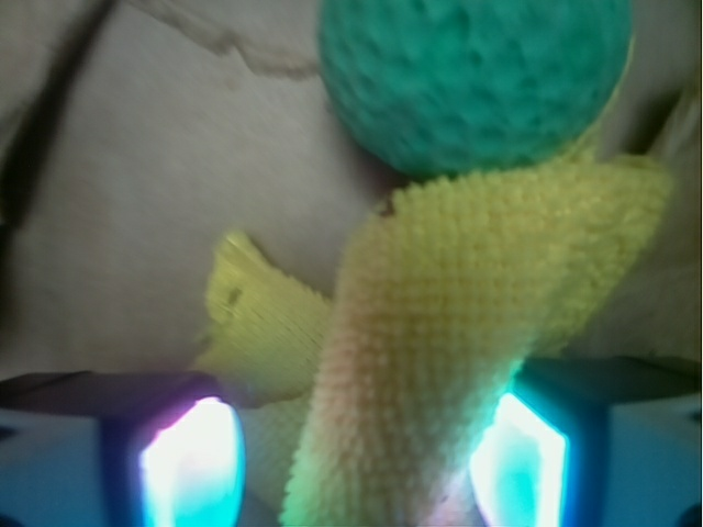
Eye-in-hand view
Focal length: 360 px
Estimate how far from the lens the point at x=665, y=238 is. about 7.0 cm
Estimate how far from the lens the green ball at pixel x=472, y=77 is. about 4.0 cm
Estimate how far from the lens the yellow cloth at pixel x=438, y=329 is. about 5.8 cm
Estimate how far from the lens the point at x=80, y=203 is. about 6.9 cm
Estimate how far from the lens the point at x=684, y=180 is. about 6.7 cm
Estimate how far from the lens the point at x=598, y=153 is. about 6.6 cm
